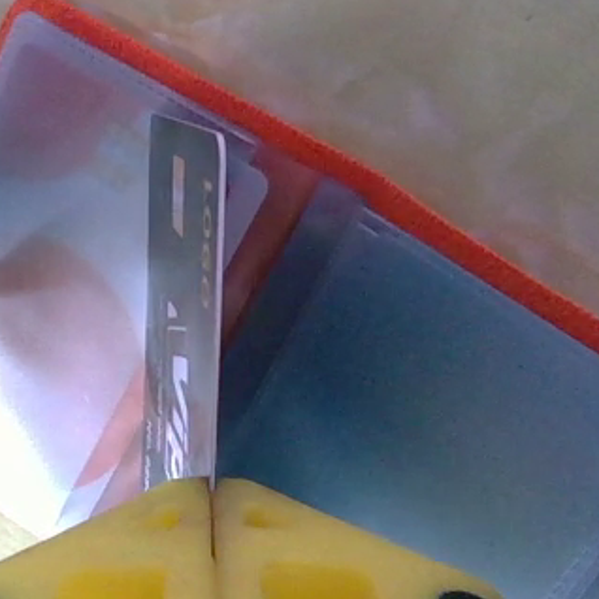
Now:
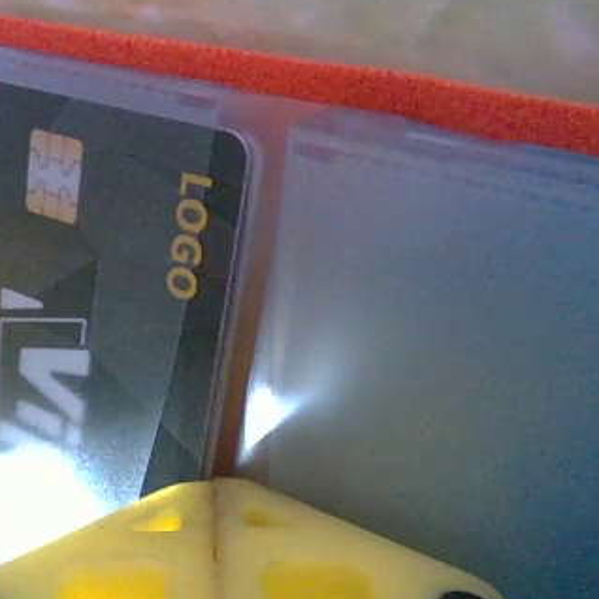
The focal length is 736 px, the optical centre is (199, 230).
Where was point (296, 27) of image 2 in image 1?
[260, 71]
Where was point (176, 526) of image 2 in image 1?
moved
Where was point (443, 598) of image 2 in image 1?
on the gripper
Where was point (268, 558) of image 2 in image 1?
on the gripper
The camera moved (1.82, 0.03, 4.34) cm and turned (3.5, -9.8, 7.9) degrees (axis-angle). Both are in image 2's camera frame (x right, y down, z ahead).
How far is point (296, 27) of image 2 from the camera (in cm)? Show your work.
Match in image 1: (260, 71)
Lens distortion: small
Without the rotation = (260, 71) rotated by (-3.5, 9.8, -7.9) degrees = (368, 98)
Shift in x = 368 - 296 = 72 px
Pixels from centre = 368 - 199 = 169 px
Depth = (focal length * move right - pixels from centre * move ahead) / shift = (736 * 1.82 - 169 * 4.34) / 72 = (1339.52 - 733.46) / 72 = 606.06 / 72 = 8.4 cm
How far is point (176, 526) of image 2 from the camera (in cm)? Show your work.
Match in image 1: it moved, so can't triangulate
Depth: about 7.8 cm
